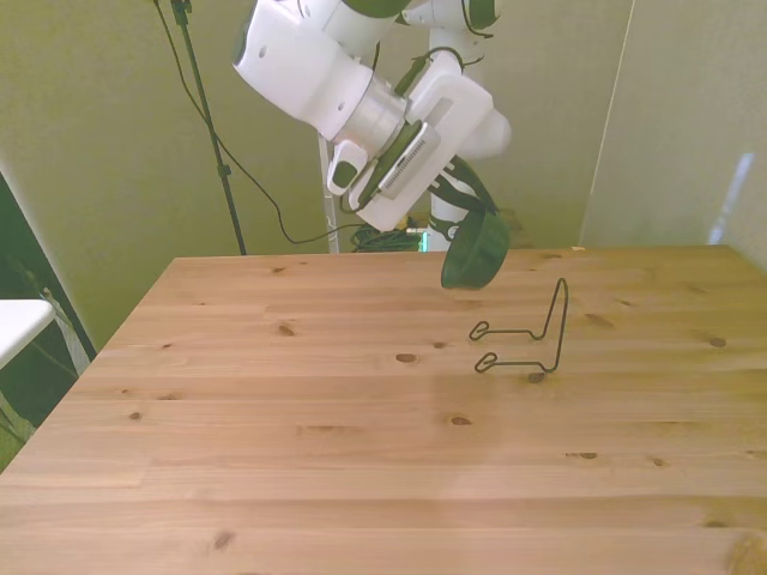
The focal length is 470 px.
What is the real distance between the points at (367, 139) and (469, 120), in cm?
11.4
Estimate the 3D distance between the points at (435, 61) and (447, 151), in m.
0.093
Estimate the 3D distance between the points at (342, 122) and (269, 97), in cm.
7.8
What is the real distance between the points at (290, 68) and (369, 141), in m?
0.103
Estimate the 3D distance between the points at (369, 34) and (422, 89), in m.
0.081
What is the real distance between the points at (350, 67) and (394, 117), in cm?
6.5
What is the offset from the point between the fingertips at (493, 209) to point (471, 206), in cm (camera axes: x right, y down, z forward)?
-3.0, 0.0, -1.6
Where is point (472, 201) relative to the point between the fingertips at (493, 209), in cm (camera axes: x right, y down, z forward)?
-3.0, -0.5, -2.0
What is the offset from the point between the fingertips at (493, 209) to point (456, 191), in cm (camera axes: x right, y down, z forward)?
-5.1, -1.7, -3.0
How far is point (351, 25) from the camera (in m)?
0.478
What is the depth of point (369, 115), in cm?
47.8
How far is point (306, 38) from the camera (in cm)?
44.7
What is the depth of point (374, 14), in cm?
46.8
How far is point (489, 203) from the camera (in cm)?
57.9
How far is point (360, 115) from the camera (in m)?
0.477
